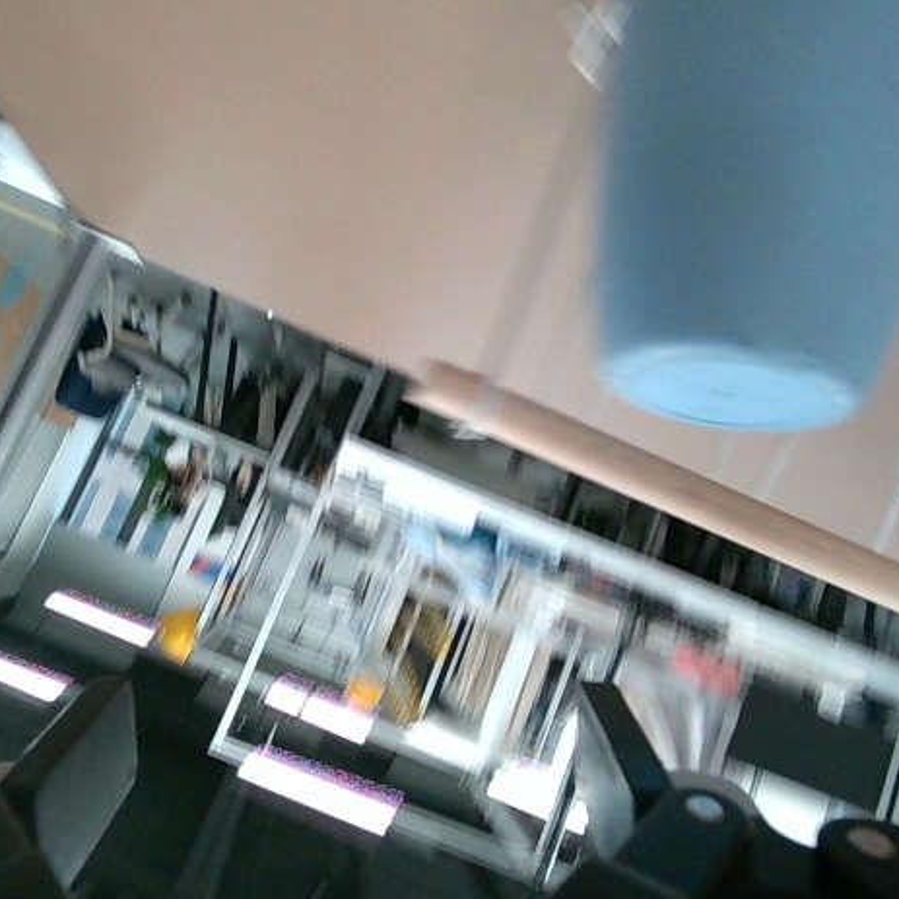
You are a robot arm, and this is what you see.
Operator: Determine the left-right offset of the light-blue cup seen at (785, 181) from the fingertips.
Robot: 8.0 cm right
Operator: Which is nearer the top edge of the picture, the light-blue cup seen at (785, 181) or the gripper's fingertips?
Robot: the light-blue cup seen at (785, 181)
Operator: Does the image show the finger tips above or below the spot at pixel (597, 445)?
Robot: below
